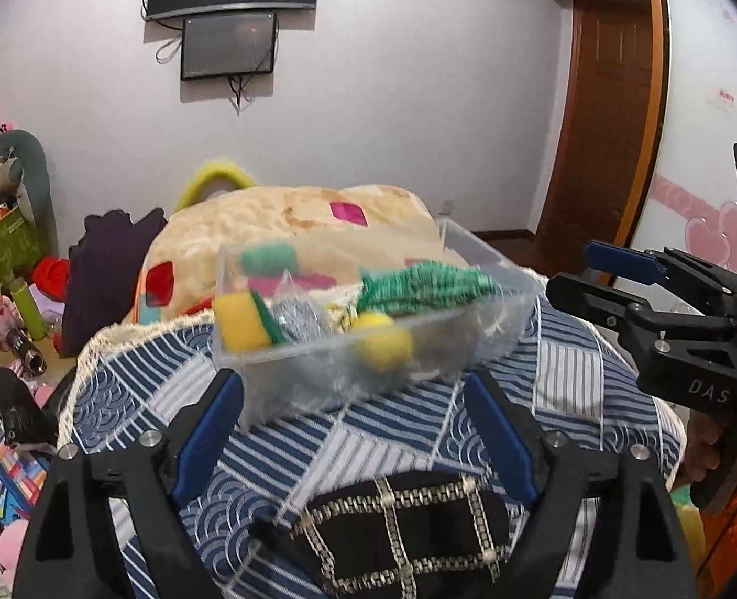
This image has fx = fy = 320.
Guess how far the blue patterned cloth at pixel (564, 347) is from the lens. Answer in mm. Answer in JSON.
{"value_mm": 274}
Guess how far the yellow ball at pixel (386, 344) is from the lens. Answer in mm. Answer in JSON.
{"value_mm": 207}
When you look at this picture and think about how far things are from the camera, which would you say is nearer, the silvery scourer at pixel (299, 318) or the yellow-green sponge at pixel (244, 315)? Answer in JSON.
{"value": "yellow-green sponge"}
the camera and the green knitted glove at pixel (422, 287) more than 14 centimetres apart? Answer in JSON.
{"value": true}
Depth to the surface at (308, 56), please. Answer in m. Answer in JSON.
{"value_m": 1.102}
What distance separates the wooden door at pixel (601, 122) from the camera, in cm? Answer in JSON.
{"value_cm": 142.0}
